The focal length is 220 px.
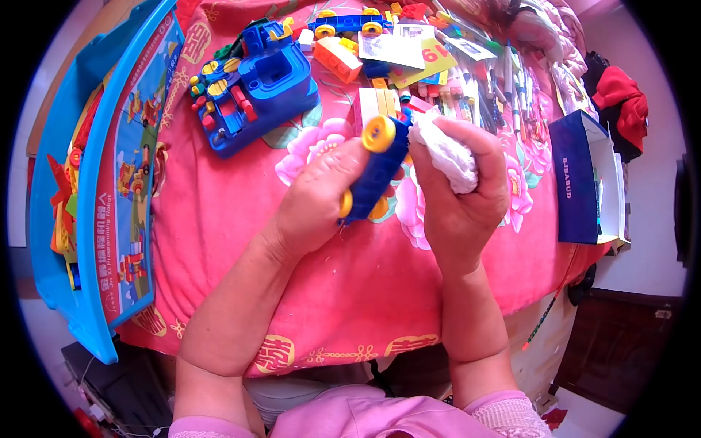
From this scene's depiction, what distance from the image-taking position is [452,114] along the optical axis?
25.1cm

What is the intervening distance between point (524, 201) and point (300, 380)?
563 mm

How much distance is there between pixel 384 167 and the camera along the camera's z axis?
17.7 centimetres

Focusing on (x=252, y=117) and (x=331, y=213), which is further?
(x=252, y=117)

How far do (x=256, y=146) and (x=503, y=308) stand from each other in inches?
16.00

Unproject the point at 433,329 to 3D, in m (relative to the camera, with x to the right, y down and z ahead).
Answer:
(0.105, 0.148, 0.242)

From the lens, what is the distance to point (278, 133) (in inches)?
9.08

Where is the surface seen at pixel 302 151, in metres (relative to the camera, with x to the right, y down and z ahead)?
(-0.052, -0.065, 0.231)

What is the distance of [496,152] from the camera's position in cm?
11.2

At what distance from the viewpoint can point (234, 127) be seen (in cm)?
19.7

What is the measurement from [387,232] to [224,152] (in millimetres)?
194

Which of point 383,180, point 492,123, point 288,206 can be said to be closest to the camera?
point 288,206

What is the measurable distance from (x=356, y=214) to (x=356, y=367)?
0.660 metres

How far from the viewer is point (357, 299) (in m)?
0.220

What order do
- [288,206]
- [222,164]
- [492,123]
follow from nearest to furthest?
1. [288,206]
2. [222,164]
3. [492,123]

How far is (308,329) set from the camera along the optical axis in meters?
0.215

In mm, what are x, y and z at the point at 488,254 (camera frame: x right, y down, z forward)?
(179, 55, 247)

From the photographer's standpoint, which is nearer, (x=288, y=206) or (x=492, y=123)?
(x=288, y=206)

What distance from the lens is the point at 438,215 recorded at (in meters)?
0.142

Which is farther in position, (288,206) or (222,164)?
(222,164)

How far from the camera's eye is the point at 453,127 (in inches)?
4.69

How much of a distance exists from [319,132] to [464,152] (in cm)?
16.5

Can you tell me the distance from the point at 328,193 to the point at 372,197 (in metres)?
0.052
